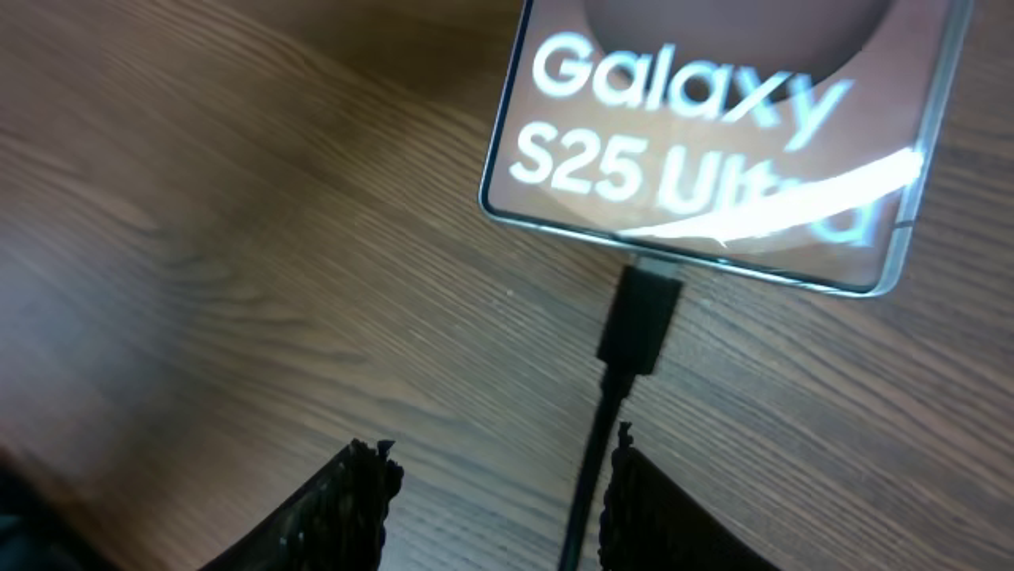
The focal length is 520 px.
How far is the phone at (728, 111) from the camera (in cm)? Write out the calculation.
True size ≈ 7.8 cm
Endpoints: (510, 67), (931, 153)
Size in pixels = √((931 - 510)² + (153 - 67)²) = 430 px
Depth = focal length × true size / size in pixels = 520 × 7.8 / 430 = 9.4 cm
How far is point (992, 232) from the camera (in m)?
0.264
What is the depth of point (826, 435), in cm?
26.7
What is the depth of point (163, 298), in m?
0.359
